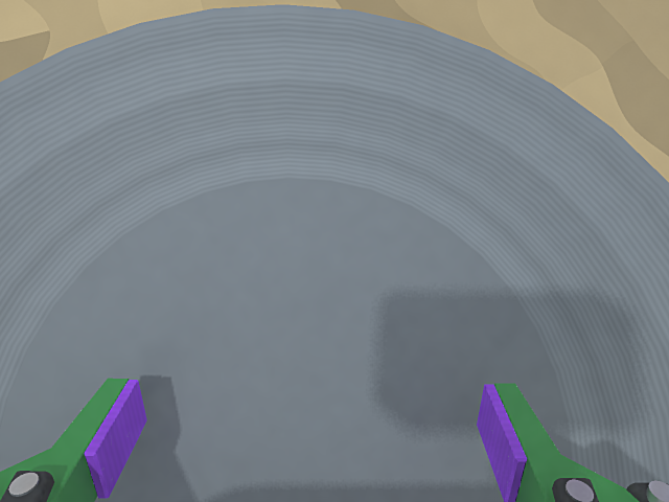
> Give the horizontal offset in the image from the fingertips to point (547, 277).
Right by 7.0 centimeters.
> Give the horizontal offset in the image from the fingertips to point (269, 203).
Left by 1.5 centimeters.
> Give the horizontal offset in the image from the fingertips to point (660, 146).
Right by 12.1 centimeters.
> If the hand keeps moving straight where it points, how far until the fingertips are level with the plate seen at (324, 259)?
3.6 centimeters.
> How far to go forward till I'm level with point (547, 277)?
3.3 centimeters.
